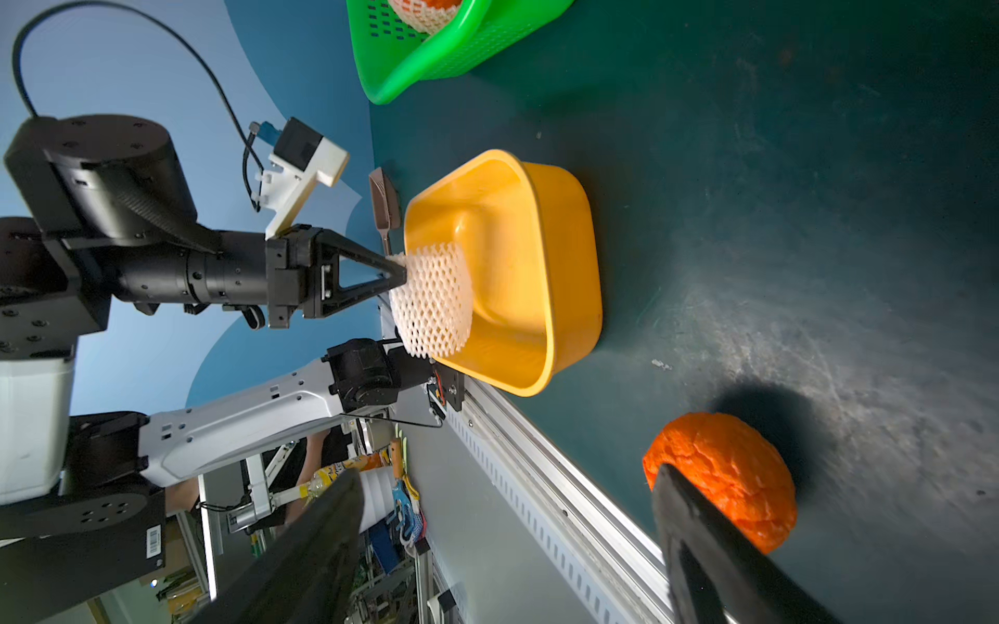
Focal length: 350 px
**Question:** So in this frame, is the gripper off to the right or the left of the green basket near (428, 57)?
**Answer:** Right

**Question:** Taking the orange near (716, 449) as the fixed target, in which direction, right or left, must the green basket near (428, 57) travel within the frame?
**Answer:** Right

**Question:** With the orange near (716, 449) as the fixed target, is the green basket near (428, 57) moved down or up in the image?
**Answer:** Down

